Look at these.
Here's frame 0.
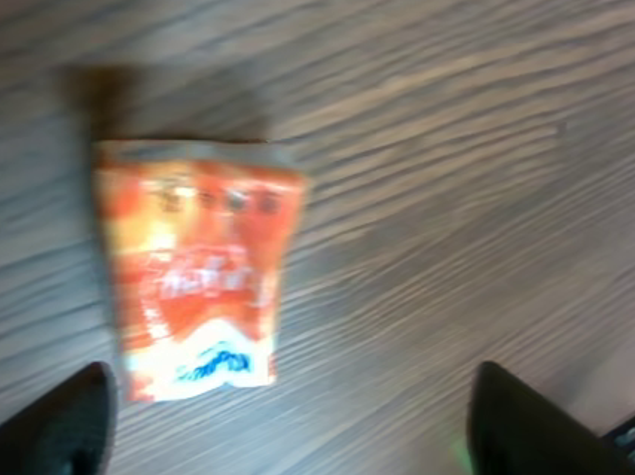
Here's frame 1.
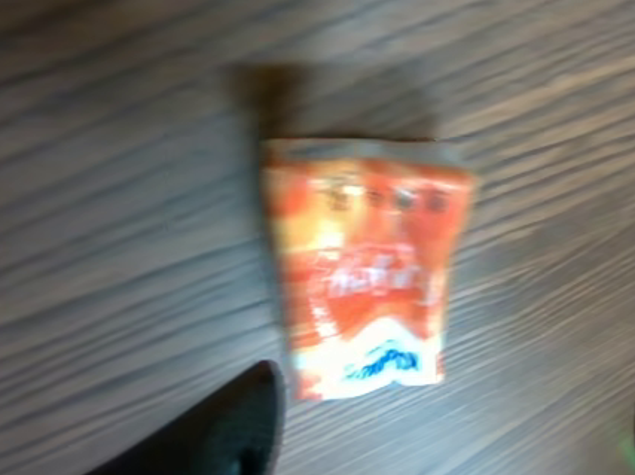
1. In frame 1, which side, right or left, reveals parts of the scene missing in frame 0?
left
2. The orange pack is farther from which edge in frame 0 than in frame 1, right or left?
right
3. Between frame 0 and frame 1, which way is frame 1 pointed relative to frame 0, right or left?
left
